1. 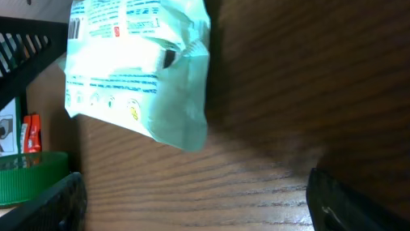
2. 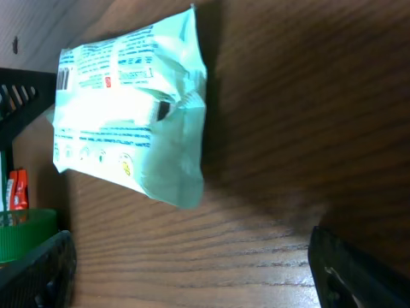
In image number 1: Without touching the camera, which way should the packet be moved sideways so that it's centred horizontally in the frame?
right
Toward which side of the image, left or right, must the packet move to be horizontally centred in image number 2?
right
